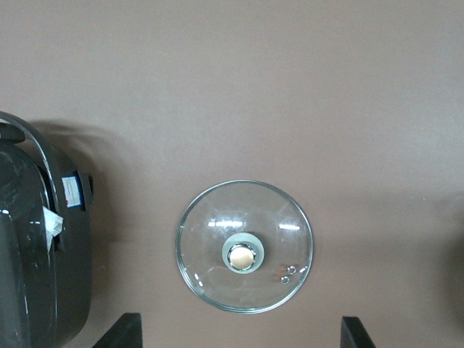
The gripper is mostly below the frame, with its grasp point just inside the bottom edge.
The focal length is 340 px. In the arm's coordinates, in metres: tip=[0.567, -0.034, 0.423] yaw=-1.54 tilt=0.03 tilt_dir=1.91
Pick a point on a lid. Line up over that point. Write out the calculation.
Lid: pixel (277, 225)
Going straight down, the gripper lands at: (264, 218)
Error right in the picture ≈ 0.022 m
Error up in the picture ≈ -0.013 m
Picture right, in the arm's axes = (cos(yaw), sin(yaw)) = (cos(-1.54), sin(-1.54)) = (0.031, -1.000)
Picture up, in the arm's axes = (-sin(yaw), cos(yaw)) = (1.000, 0.031)
Move = error right × picture right + error up × picture up = 0.022 × (0.031, -1.000) + (-0.013) × (1.000, 0.031) = (-0.012, -0.022) m
New position = tip + move = (0.567, -0.034) + (-0.012, -0.022) = (0.555, -0.056) m
Distance to move = √((-0.012)² + (-0.022)²) = 0.025 m
Lined up before moving (within 0.02 m)? 0.025 ≥ 0.02, so no
